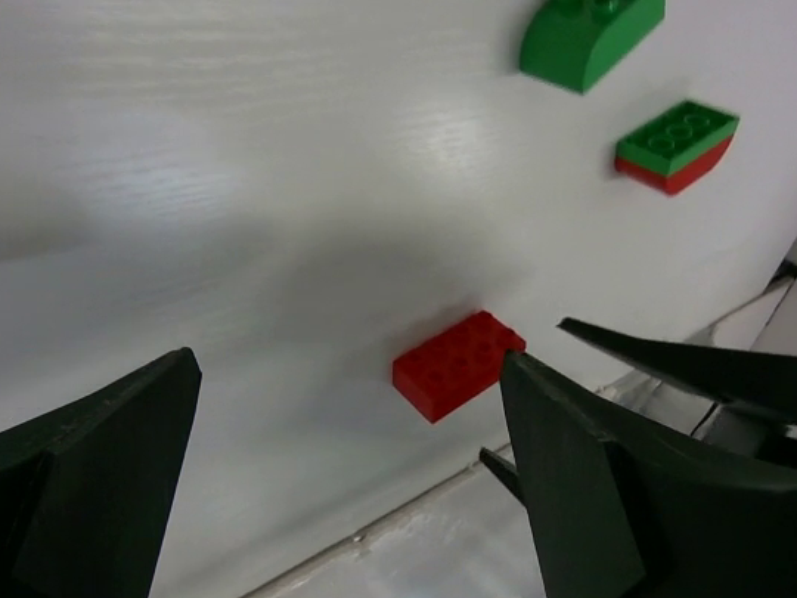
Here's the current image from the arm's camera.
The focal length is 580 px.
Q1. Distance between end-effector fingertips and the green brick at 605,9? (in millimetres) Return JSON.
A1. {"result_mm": 159}

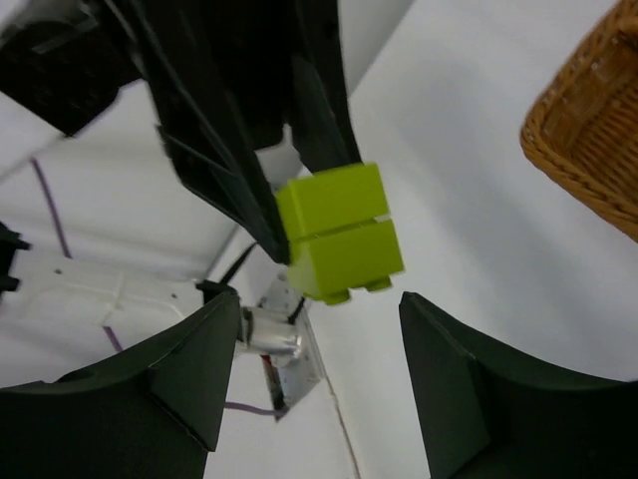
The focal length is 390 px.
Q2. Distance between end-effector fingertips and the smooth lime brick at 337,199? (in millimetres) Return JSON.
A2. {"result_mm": 42}

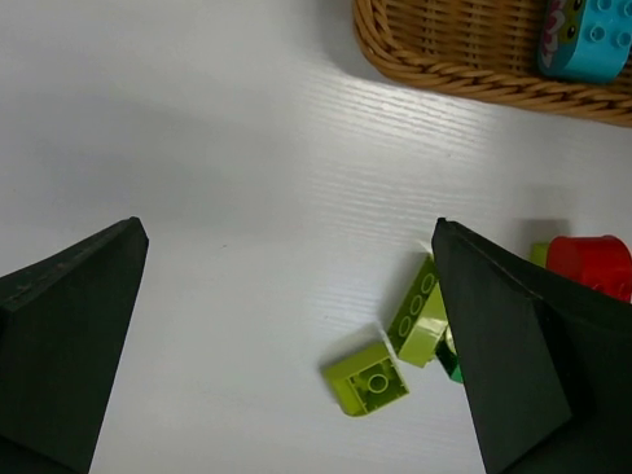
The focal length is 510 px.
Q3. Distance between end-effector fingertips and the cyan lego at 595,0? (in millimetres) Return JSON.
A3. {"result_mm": 223}

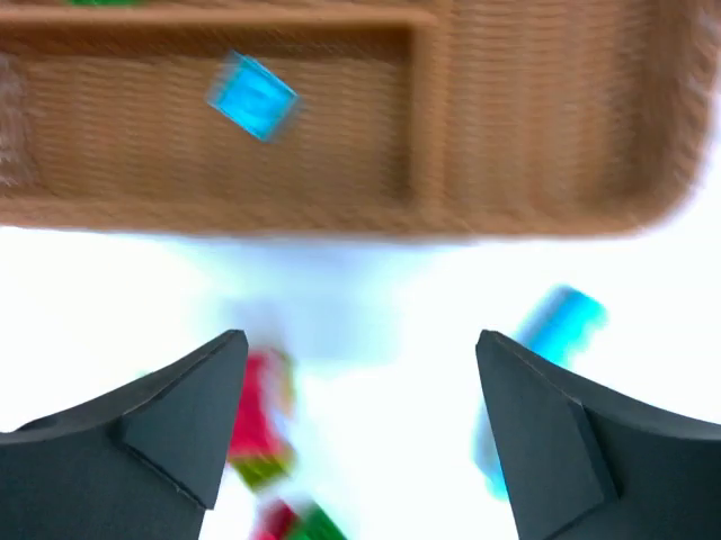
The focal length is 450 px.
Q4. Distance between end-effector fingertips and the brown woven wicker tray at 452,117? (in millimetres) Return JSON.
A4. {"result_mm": 156}

